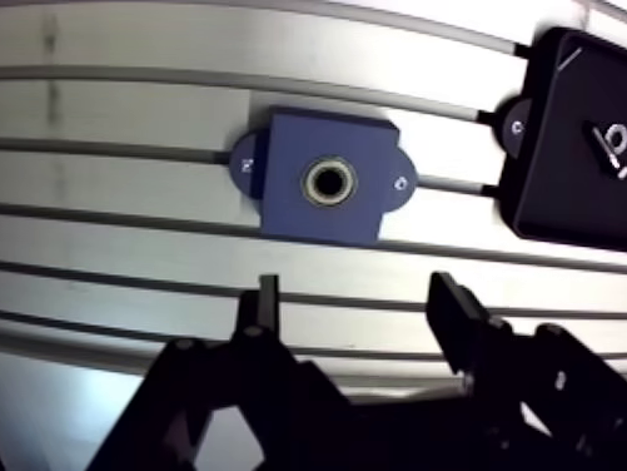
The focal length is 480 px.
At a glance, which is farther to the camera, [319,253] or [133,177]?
[319,253]

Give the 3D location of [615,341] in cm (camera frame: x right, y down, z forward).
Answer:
(30.6, 10.4, 40.7)

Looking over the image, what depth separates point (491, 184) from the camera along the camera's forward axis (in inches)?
12.61

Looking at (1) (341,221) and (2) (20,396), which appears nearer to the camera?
(1) (341,221)

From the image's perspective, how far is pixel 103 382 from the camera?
1.176 feet

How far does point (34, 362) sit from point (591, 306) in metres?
0.491

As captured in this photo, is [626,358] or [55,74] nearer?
[55,74]

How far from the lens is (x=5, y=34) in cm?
24.1

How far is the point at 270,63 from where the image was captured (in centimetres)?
27.1

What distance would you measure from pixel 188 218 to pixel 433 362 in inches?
9.25

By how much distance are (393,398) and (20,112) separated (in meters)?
0.366

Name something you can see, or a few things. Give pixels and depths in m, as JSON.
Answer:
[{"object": "blue housing", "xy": [294, 216], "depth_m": 0.291}]

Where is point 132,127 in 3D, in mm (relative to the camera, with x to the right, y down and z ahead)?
(-112, -68, 280)

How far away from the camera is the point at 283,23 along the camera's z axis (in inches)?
10.25

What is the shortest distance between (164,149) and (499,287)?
27.0 cm

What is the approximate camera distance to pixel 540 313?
0.377 metres

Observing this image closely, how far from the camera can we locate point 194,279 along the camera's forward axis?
334mm

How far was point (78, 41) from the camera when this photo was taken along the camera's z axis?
25.1cm
